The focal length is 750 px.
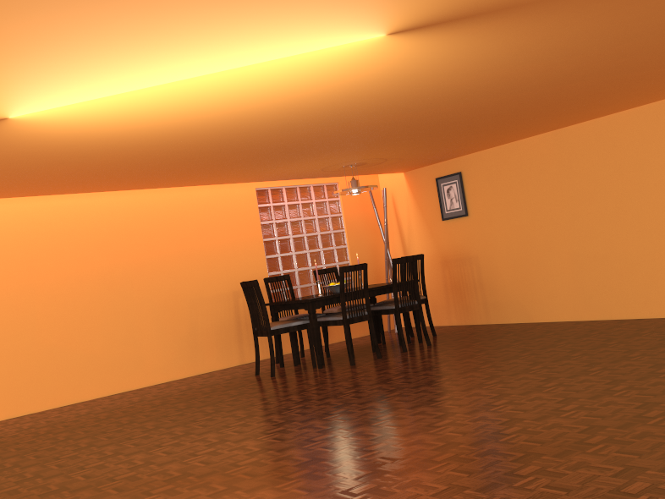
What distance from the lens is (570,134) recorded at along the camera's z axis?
6.56 metres

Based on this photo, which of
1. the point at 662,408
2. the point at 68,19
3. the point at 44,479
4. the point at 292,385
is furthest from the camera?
the point at 292,385

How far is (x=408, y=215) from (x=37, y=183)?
4186mm

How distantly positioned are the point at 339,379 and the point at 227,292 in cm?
220

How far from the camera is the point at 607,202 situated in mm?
6356

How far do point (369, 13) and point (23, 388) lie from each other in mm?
4724

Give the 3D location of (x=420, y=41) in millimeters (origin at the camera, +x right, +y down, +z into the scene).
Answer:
(373, -889, 3183)

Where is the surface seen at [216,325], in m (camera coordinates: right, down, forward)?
(-1.11, 0.72, 7.19)

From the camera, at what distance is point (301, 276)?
25.8ft

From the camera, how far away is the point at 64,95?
3.18 metres

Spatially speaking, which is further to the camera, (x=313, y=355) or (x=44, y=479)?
(x=313, y=355)

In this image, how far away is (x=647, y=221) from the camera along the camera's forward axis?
6.09 m

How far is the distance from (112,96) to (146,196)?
366 centimetres

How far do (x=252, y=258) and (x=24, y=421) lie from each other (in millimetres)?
2652

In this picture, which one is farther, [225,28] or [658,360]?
[658,360]

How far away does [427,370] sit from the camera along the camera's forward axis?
5.27 meters

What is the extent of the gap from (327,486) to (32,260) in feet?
14.0

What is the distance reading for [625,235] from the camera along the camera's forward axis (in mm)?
6263

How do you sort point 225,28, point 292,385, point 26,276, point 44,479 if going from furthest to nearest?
point 26,276 → point 292,385 → point 44,479 → point 225,28

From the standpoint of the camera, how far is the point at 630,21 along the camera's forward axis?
134 inches

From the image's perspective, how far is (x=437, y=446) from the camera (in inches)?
126

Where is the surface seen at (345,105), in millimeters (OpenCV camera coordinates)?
(75, -822, 4261)

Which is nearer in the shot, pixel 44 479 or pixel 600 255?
pixel 44 479
